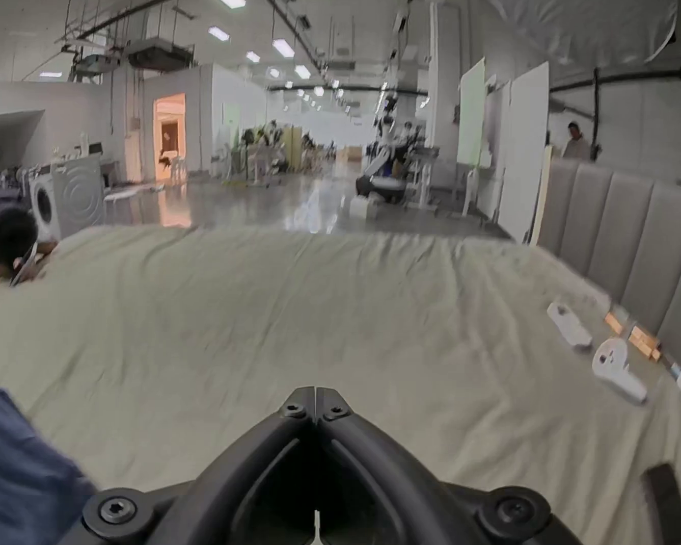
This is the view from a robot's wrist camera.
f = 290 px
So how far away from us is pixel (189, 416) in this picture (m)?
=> Around 0.28 meters
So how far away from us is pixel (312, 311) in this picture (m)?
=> Around 0.51 meters
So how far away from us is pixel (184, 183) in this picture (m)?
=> Around 5.76 meters
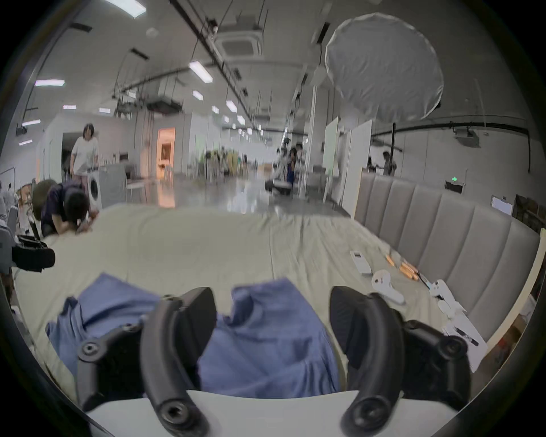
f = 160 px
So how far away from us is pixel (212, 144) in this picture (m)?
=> Around 6.58 meters
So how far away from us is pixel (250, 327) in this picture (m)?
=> Around 0.29 meters
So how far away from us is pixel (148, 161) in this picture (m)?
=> Around 5.70 meters
